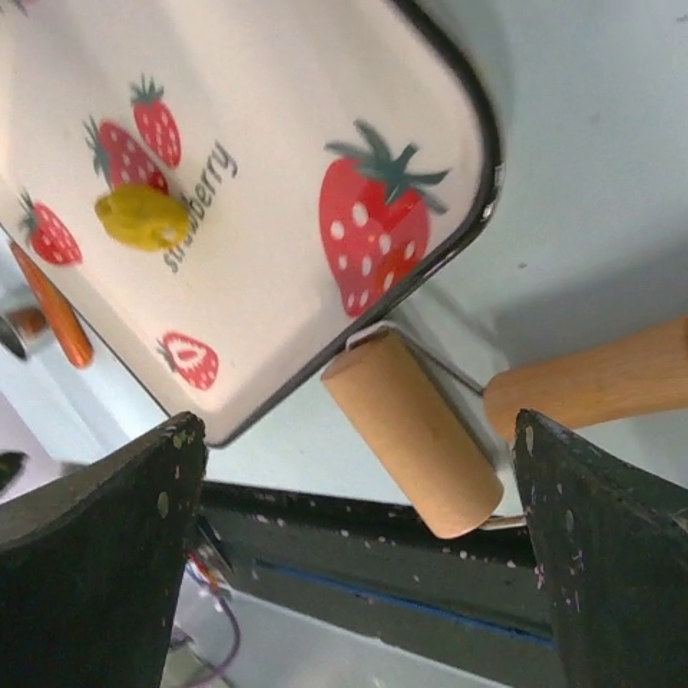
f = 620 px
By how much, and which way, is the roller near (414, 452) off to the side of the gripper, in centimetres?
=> 2.4 cm to the right
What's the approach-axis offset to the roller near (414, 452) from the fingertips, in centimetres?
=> 5.3 cm
